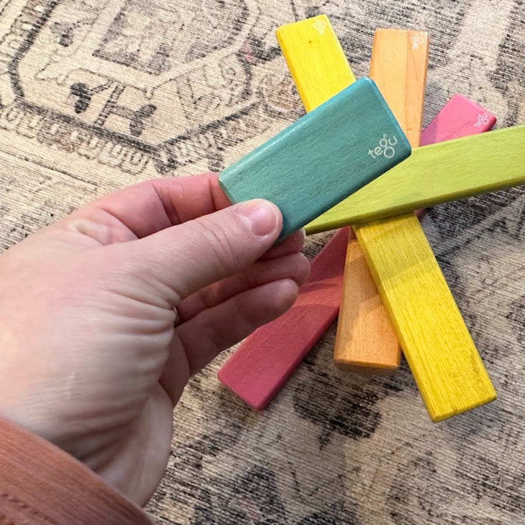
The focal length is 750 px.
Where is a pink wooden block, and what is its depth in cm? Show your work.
Position in the image: (322, 290)
Edges: (238, 394), (470, 102)
Size in the image = sqrt((470 - 238)^2 + (394 - 102)^2) = 373 px
Physical size: about 17.1 cm
Depth = focal length * physical size / size in the image = 750 * 17.1 / 373 = 34.4 cm
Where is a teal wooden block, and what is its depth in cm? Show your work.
Position in the image: (321, 157)
Edges: (231, 202), (392, 116)
Size in the image = sqrt((392 - 231)^2 + (202 - 116)^2) = 183 px
Physical size: about 6.7 cm
Depth = focal length * physical size / size in the image = 750 * 6.7 / 183 = 27.5 cm
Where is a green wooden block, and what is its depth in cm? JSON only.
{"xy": [473, 168], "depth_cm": 33.1}
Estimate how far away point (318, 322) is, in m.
0.344
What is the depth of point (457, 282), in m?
0.361
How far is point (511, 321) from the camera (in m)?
0.358
